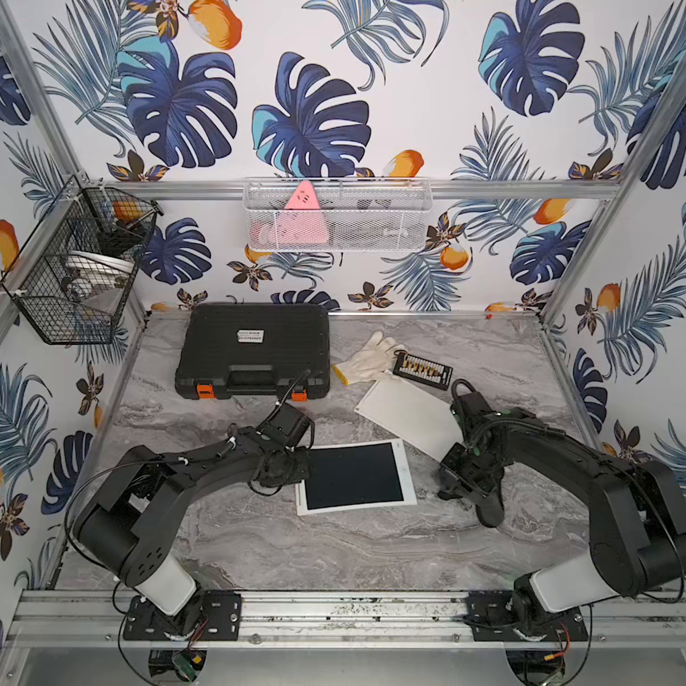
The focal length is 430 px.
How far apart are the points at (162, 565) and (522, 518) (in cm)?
71.3
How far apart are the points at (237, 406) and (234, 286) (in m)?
0.369
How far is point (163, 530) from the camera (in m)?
0.460
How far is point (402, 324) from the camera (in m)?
1.227
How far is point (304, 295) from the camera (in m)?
1.247
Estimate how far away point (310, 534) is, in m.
0.855
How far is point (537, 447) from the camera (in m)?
0.586
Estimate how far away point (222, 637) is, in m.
0.738
